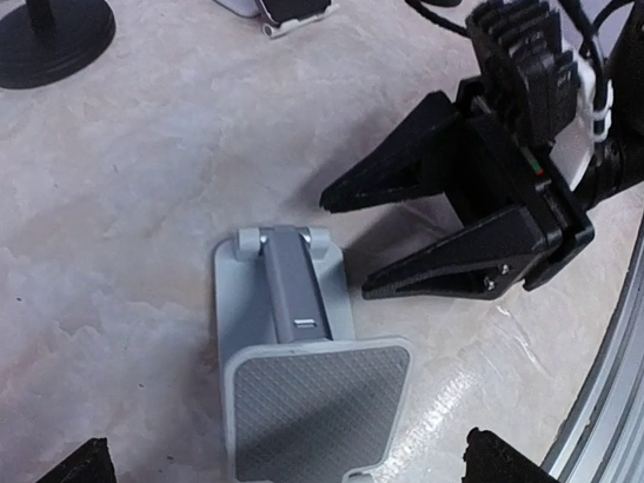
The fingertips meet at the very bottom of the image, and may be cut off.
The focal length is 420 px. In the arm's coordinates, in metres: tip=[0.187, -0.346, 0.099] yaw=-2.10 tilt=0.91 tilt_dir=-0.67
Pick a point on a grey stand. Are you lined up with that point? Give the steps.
Grey stand: pixel (313, 397)
Where the gripper would land if lowered vertically: (265, 457)
Error right in the picture ≈ 0.013 m
Error up in the picture ≈ 0.021 m
Picture right, in the arm's axes = (cos(yaw), sin(yaw)) = (cos(-2.10), sin(-2.10)) = (-0.505, -0.863)
Picture up, in the arm's axes = (-sin(yaw), cos(yaw)) = (0.863, -0.505)
Move = error right × picture right + error up × picture up = 0.013 × (-0.505, -0.863) + 0.021 × (0.863, -0.505) = (0.012, -0.022) m
Goal = tip + move = (0.187, -0.346) + (0.012, -0.022) = (0.199, -0.368) m
Length of the move = √(0.012² + (-0.022)²) = 0.025 m
Lined up (within 0.02 m)? 0.025 ≥ 0.02, so no
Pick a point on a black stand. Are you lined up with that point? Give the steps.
Black stand: pixel (57, 33)
Where the gripper would land if lowered vertically: (265, 457)
Error right in the picture ≈ -0.156 m
Error up in the picture ≈ 0.265 m
Picture right, in the arm's axes = (cos(yaw), sin(yaw)) = (cos(-2.10), sin(-2.10)) = (-0.505, -0.863)
Picture up, in the arm's axes = (-sin(yaw), cos(yaw)) = (0.863, -0.505)
Move = error right × picture right + error up × picture up = -0.156 × (-0.505, -0.863) + 0.265 × (0.863, -0.505) = (0.307, 0.001) m
Goal = tip + move = (0.187, -0.346) + (0.307, 0.001) = (0.494, -0.345) m
Length of the move = √(0.307² + 0.001²) = 0.307 m
Lined up (within 0.02 m)? 0.307 ≥ 0.02, so no
